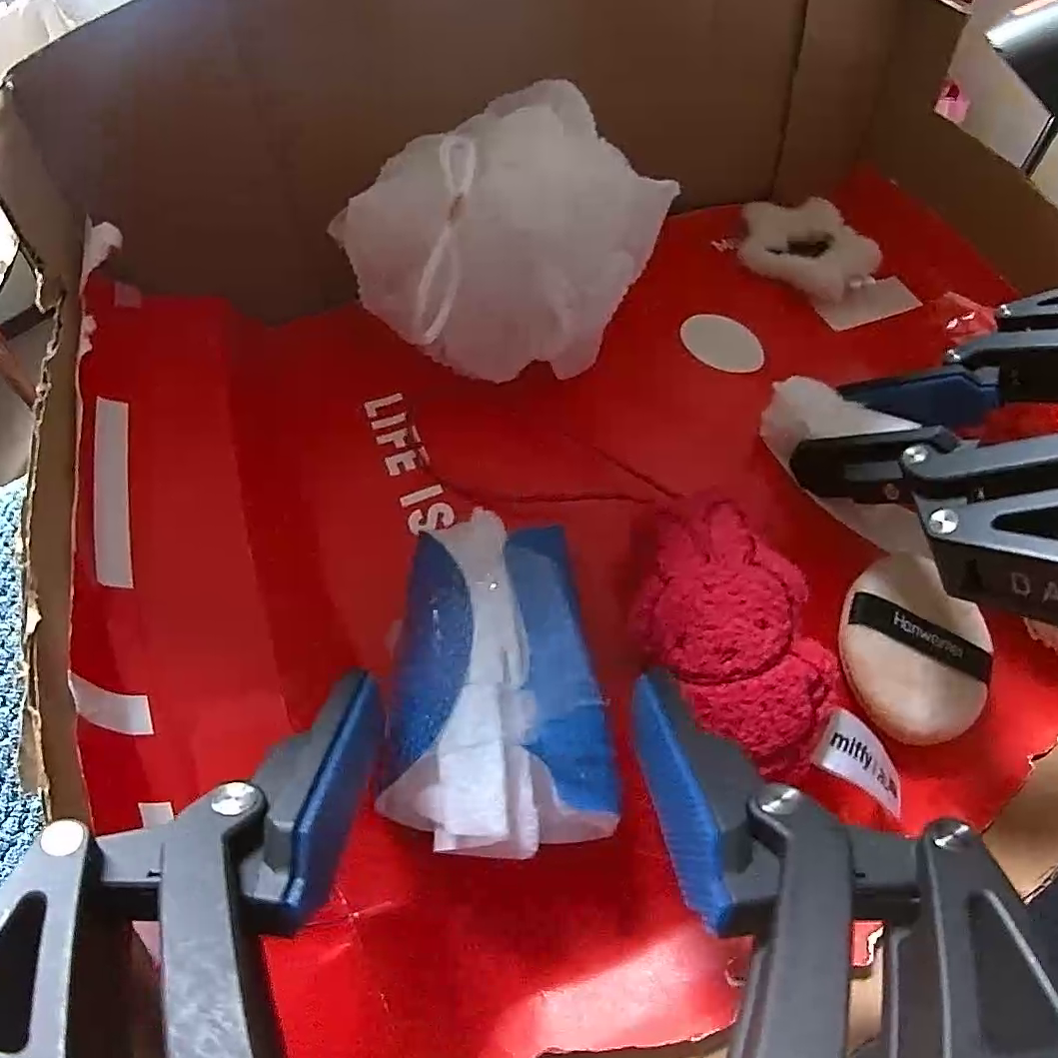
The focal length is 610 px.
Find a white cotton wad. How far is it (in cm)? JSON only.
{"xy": [501, 756], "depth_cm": 11.7}
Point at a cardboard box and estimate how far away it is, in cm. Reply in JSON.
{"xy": [217, 116], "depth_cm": 13.4}
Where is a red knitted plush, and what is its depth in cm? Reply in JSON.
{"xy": [716, 611], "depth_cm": 12.1}
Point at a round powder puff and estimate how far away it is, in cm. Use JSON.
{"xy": [922, 701], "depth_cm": 12.5}
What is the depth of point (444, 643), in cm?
13.3
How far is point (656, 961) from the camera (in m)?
0.11
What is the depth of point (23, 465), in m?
1.12
